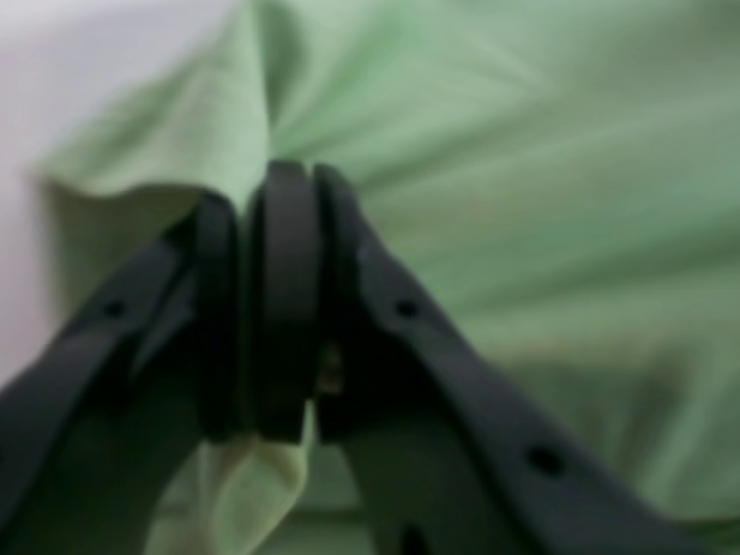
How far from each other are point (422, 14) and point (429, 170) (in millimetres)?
38

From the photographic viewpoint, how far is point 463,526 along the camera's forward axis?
0.07 metres

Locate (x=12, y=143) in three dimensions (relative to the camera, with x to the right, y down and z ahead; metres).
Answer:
(-0.102, -0.039, 0.173)

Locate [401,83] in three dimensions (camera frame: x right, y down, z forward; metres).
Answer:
(0.007, -0.046, 0.156)

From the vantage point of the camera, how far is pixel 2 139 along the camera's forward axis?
17.2 cm

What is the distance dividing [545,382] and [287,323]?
8.4cm

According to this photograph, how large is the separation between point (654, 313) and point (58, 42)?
0.561 ft

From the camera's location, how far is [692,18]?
0.547 ft

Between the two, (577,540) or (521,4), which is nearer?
(577,540)

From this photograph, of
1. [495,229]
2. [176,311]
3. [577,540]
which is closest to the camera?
[577,540]

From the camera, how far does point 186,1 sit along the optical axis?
0.17 m

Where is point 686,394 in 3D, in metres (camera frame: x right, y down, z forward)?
(0.069, 0.026, 0.159)

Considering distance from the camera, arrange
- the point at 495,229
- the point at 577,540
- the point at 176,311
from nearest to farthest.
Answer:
the point at 577,540, the point at 176,311, the point at 495,229

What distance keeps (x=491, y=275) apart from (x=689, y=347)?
0.05 meters

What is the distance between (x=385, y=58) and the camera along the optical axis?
0.510 ft

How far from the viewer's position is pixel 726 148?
0.16 metres

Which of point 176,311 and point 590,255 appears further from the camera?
point 590,255

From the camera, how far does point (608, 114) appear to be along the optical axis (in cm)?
16.2

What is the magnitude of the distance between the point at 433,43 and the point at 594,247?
6.1cm

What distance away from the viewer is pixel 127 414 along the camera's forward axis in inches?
3.02

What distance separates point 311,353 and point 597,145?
0.325ft

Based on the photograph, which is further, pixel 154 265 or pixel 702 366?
pixel 702 366

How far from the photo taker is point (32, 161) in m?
0.17
